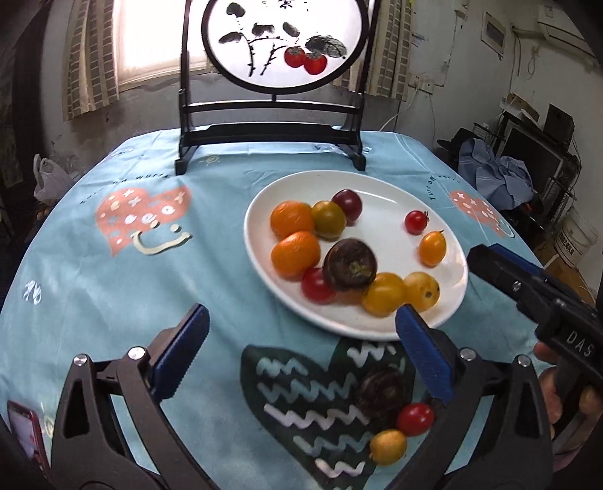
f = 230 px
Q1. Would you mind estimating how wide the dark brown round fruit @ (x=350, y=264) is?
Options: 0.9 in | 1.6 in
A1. 1.6 in

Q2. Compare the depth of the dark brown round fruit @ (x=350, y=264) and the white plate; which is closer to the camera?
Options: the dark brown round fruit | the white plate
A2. the dark brown round fruit

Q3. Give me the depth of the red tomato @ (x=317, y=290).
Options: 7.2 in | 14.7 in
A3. 7.2 in

